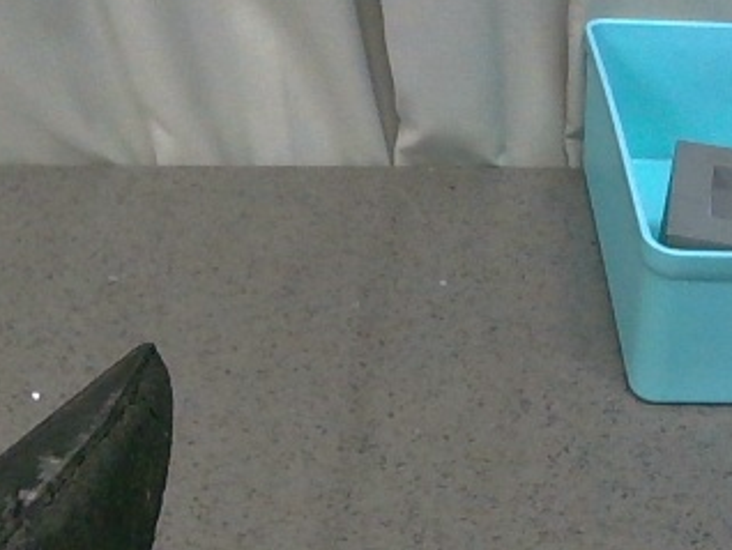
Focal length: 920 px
<question>depth of point (x=542, y=311)
Use inches.</question>
<answer>19.9</answer>
<question>What's the z-distance of point (x=521, y=265) from the camera? Use inches.</question>
<answer>21.2</answer>
<question>What is the distance between the camera and point (x=376, y=233)? Use inches.</question>
<answer>22.5</answer>
<question>Find which of point (x=10, y=113) and point (x=5, y=380) lies farther from the camera.</question>
<answer>point (x=10, y=113)</answer>
<question>Guess how far point (x=254, y=463) is from the lens. Use inches.</question>
<answer>17.1</answer>
<question>distance point (x=254, y=463) and point (x=235, y=541)
Use inches.</question>
<answer>1.6</answer>
<question>point (x=235, y=541) further than 20 inches from cam
Return a boolean.</question>
<answer>False</answer>
